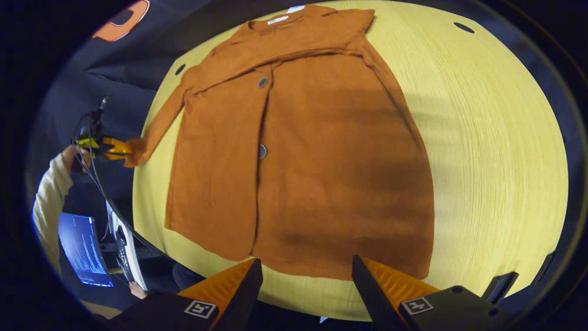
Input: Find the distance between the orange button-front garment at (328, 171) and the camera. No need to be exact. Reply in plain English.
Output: The distance between the lens and the orange button-front garment at (328, 171) is 8 in.
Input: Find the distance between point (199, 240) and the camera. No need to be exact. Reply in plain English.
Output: The distance between the lens and point (199, 240) is 11 in.
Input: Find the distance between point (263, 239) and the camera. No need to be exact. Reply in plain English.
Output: The distance between the lens and point (263, 239) is 9 in.
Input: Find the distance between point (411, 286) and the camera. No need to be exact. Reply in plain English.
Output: The distance between the lens and point (411, 286) is 3 in.
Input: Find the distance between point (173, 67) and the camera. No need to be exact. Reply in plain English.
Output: The distance between the lens and point (173, 67) is 22 in.
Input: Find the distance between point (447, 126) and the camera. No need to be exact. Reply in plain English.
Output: The distance between the lens and point (447, 126) is 7 in.
